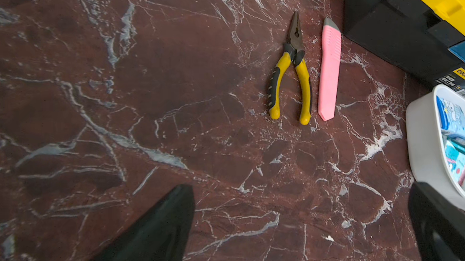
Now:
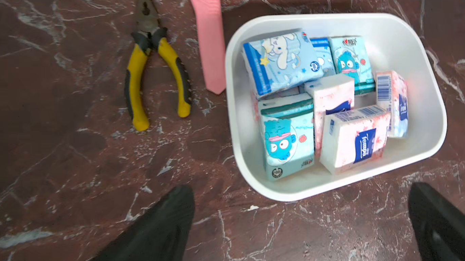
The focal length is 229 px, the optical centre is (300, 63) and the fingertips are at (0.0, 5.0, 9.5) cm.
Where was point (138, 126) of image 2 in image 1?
[275, 114]
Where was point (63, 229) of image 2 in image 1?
[196, 169]
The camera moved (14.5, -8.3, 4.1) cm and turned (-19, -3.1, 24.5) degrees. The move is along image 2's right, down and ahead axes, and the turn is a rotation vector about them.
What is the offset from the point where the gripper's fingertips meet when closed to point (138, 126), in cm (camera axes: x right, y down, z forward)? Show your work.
Match in image 1: (275, 114)
Lens distortion: small
Corrected for the turn = (275, 114) rotated by (19, 3.1, -24.5) degrees = (295, 42)
Parallax in x = 295 - 138 = 157 px
Pixels from centre = 295 - 300 = -5 px
Depth = (focal length · move right - pixels from centre · move ahead) / parallax = (229 · 14.5 - (-5) · 4.1) / 157 = (3320.5 - (-20.5)) / 157 = 3341 / 157 = 21.3 cm
Right of the camera ≈ -15.2 cm
Down from the camera ≈ 5.5 cm
From the fingertips = (right, down, depth) - fingertips = (-15.2, 5.5, 21.3) - (0.0, 5.0, 9.5) = (-15.2, 0.5, 11.8) cm
Is that point where the fingertips would close? no
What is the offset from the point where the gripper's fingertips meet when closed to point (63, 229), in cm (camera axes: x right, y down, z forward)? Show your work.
Match in image 1: (196, 169)
Lens distortion: small
Corrected for the turn = (196, 169) rotated by (19, 3.1, -24.5) degrees = (252, 113)
Parallax in x = 252 - 63 = 189 px
Pixels from centre = 252 - 300 = -48 px
Depth = (focal length · move right - pixels from centre · move ahead) / parallax = (229 · 14.5 - (-48) · 4.1) / 189 = (3320.5 - (-196.8)) / 189 = 3517.3 / 189 = 18.6 cm
Right of the camera ≈ -19.4 cm
Down from the camera ≈ 12.7 cm
From the fingertips = (right, down, depth) - fingertips = (-19.4, 12.7, 18.6) - (0.0, 5.0, 9.5) = (-19.4, 7.7, 9.1) cm
Is that point where the fingertips would close? no
